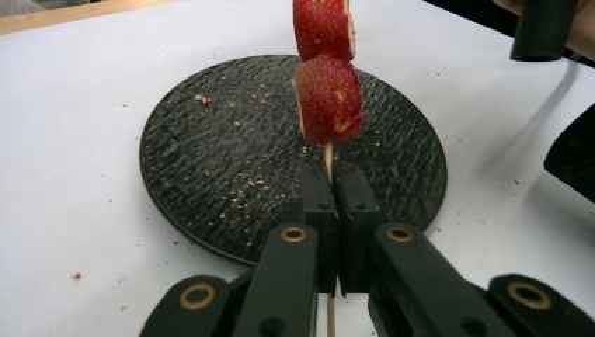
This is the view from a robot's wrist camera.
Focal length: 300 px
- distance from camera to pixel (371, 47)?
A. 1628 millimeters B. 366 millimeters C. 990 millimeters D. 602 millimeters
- B. 366 millimeters
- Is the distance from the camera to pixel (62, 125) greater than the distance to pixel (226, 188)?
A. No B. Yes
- B. Yes
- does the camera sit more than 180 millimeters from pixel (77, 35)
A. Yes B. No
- A. Yes
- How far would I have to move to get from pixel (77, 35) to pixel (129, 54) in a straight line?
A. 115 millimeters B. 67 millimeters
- B. 67 millimeters
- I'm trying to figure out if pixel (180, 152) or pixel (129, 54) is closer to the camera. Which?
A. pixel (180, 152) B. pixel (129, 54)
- A. pixel (180, 152)
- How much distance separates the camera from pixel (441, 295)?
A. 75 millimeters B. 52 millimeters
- B. 52 millimeters
